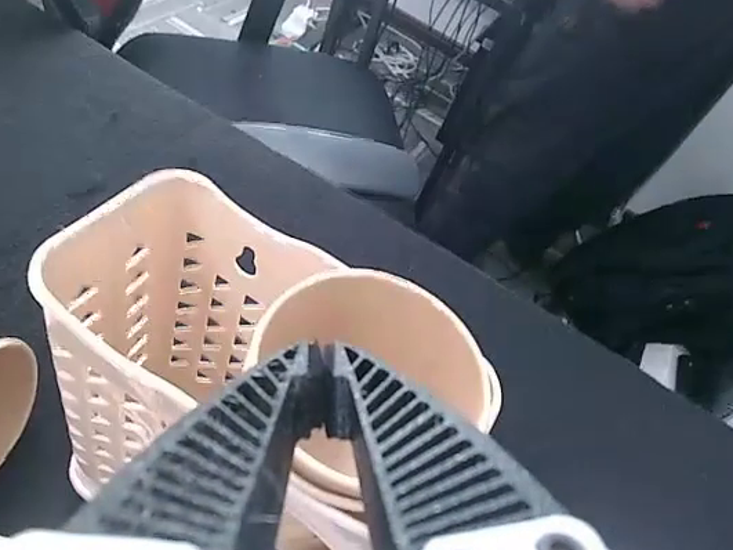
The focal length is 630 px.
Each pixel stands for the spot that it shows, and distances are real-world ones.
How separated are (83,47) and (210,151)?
155 millimetres

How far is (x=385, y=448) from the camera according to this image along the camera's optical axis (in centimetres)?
9.9

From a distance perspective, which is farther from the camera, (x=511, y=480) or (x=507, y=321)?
(x=507, y=321)

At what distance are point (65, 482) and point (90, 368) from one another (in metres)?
0.127

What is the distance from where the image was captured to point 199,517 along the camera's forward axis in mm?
85

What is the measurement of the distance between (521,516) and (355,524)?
122mm

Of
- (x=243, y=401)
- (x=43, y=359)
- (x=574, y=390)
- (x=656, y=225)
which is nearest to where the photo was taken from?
(x=243, y=401)

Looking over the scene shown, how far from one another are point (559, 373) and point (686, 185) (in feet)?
4.669

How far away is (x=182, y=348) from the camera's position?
0.346m

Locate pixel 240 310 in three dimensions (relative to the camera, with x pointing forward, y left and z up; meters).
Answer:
(0.307, 0.061, -0.017)

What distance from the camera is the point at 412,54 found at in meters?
1.795

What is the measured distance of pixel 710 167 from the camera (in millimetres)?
1596

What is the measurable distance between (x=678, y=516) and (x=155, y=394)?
0.352m

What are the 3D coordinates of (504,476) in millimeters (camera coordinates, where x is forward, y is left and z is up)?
(92, -20, -29)

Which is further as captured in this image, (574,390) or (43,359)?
(574,390)

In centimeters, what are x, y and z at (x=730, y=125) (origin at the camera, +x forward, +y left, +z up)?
(151.9, -88.5, 36.4)

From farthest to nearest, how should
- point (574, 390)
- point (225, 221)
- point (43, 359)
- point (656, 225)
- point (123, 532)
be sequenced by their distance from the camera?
point (656, 225), point (574, 390), point (43, 359), point (225, 221), point (123, 532)

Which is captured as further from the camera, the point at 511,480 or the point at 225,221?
the point at 225,221

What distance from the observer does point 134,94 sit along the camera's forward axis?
0.517m

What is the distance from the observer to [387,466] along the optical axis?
0.096m

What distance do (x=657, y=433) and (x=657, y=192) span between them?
143.5cm

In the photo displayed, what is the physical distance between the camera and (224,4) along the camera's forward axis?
1.808m

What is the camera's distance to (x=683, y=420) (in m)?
0.458
